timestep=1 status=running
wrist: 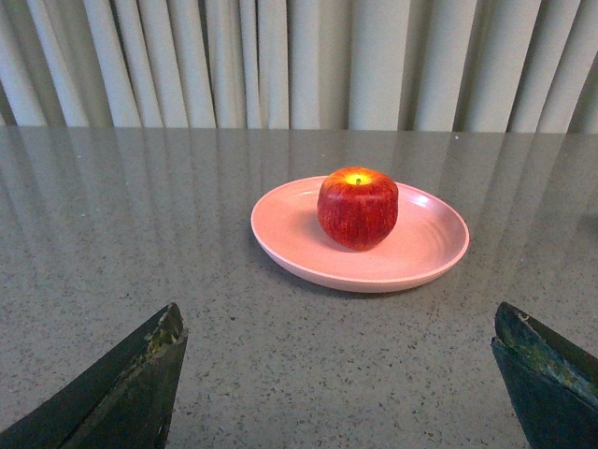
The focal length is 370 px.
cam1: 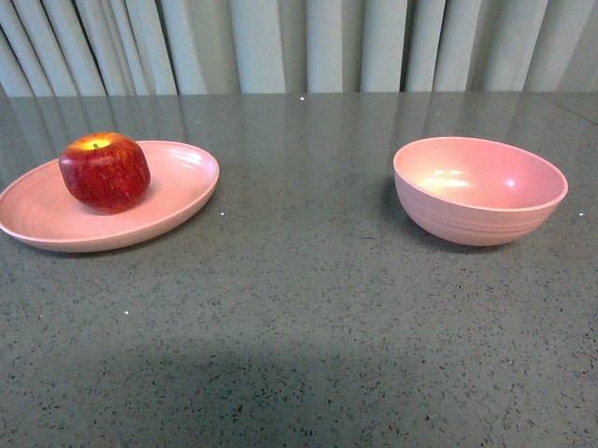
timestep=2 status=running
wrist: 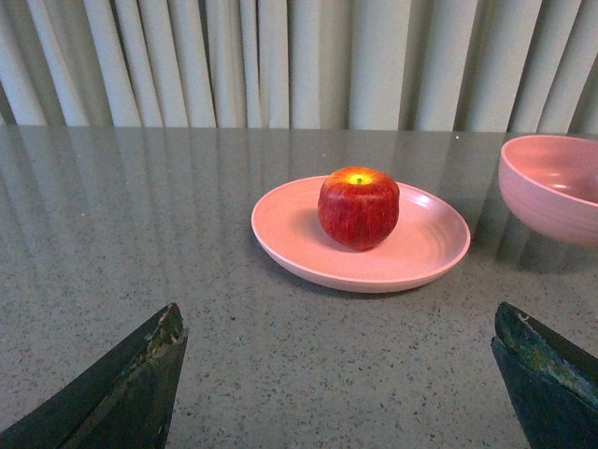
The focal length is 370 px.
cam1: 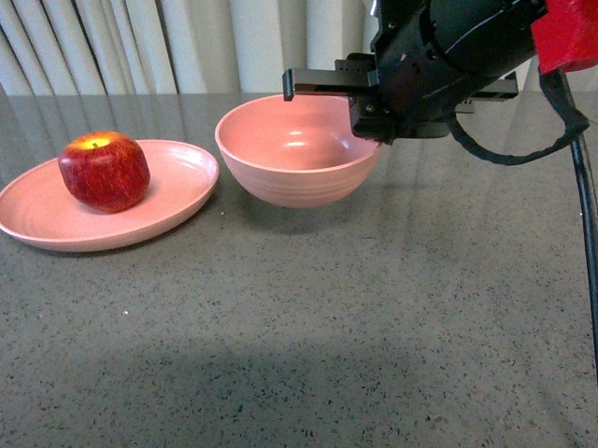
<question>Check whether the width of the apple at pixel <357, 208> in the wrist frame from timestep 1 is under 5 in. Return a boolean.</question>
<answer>True</answer>
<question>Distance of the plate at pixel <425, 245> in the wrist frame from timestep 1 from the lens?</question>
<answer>13.5 in</answer>
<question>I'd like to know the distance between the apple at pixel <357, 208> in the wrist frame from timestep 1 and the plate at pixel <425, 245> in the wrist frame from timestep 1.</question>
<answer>3.4 in</answer>
